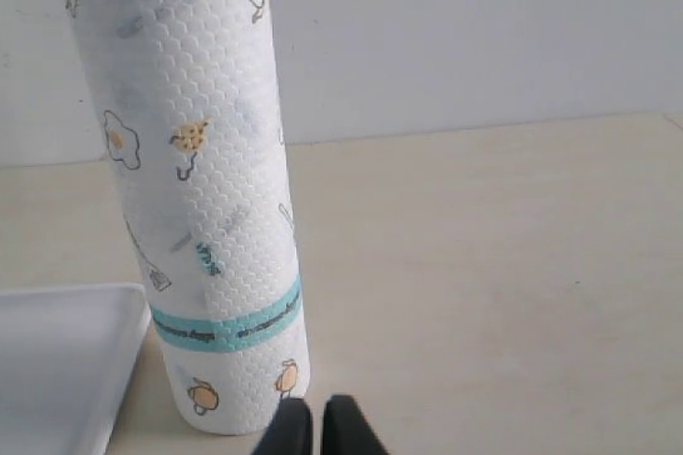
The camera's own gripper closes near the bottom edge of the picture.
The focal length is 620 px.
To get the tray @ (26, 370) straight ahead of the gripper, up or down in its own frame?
down

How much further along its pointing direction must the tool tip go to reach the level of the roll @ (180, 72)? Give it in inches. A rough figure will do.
6 in

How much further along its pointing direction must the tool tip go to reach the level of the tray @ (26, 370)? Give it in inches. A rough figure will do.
10 in

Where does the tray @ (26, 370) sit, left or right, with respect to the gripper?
left

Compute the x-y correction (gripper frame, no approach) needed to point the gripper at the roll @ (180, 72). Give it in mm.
left by 52 mm, up by 62 mm

